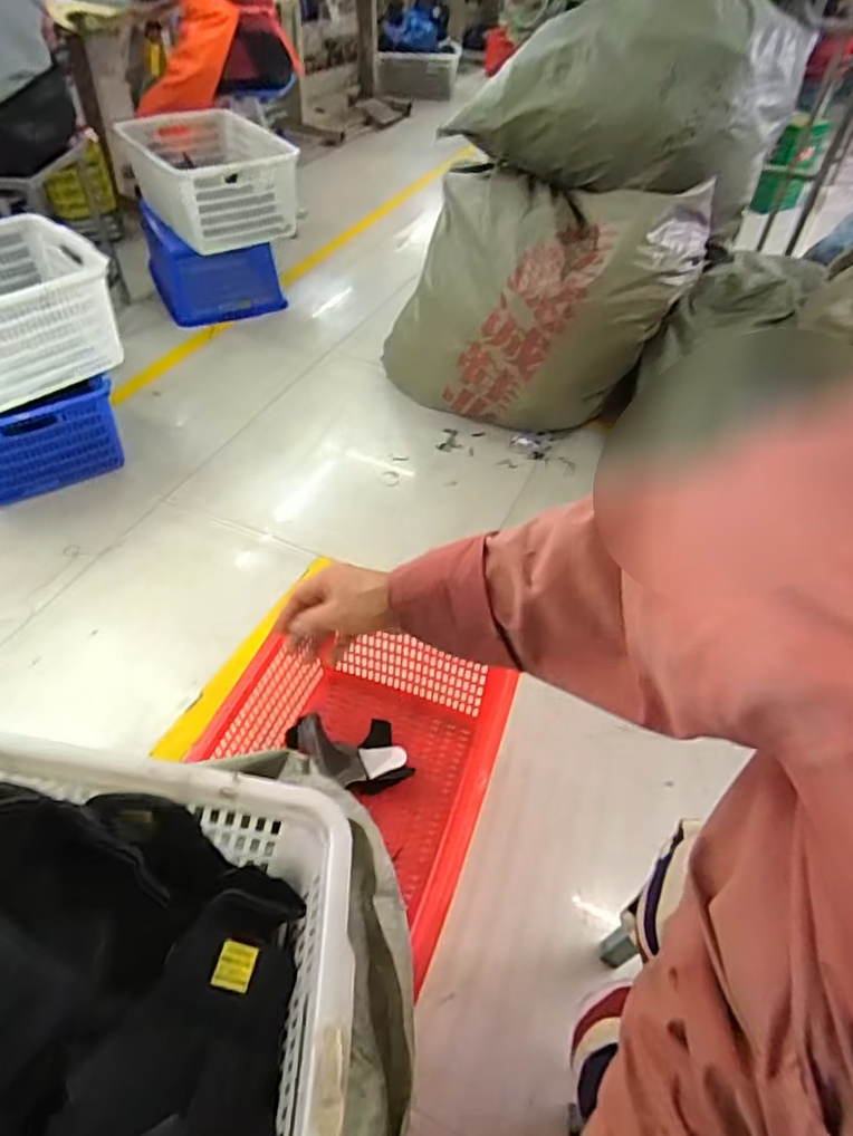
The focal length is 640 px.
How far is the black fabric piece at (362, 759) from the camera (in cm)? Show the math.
Opposite edges: (285, 747), (408, 760)
Physical span ≈ 21.5 cm
Apparent span = √((408 − 285)² + (760 − 747)²) = 124 px
Distance from the camera = focal length × physical span / apparent span = 640 × 21.5 / 124 = 111.0 cm
